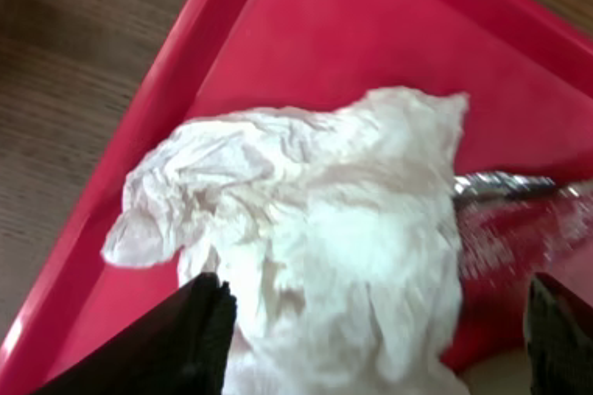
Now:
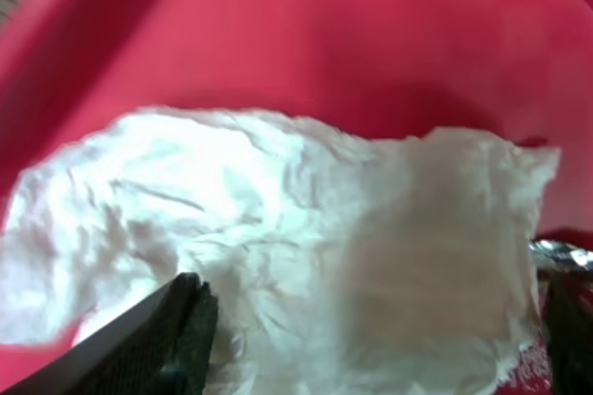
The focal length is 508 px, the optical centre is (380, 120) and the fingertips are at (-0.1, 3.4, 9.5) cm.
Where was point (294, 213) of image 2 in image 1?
[293, 167]
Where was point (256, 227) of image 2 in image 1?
[270, 181]
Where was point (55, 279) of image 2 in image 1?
[161, 229]
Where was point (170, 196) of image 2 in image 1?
[214, 172]
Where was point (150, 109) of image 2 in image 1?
[193, 120]
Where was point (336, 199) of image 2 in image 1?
[318, 154]
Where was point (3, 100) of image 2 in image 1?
[134, 142]
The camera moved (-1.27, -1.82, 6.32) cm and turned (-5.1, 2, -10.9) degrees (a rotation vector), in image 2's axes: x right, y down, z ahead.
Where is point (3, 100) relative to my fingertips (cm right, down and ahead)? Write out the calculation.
Match in image 1: (134, 142)
Lens distortion: small
Corrected for the turn = (134, 142) rotated by (5.1, -2, 10.9) degrees = (115, 47)
Disparity in x = 115 - 3 = 112 px
Pixels from centre = 115 - 380 = -265 px
Depth = (focal length × move right - pixels from centre × move ahead) / disparity = (508 × (-1.27) - (-265) × 6.32) / 112 = (-645.16 - (-1674.8)) / 112 = 1029.64 / 112 = 9.2 cm
Right of the camera = (x - centre x) × depth / focal length = (3 - 380) × 9.2 / 508 = -6.8 cm
Down from the camera = (y - centre y) × depth / focal length = (100 - 120) × 9.2 / 508 = -0.4 cm
Offset = (right, down, depth) - fingertips = (-6.8, -0.4, 9.2) - (-0.1, 3.4, 9.5) = (-6.7, -3.8, -0.3) cm
Would closing now pinch that exact spot? no
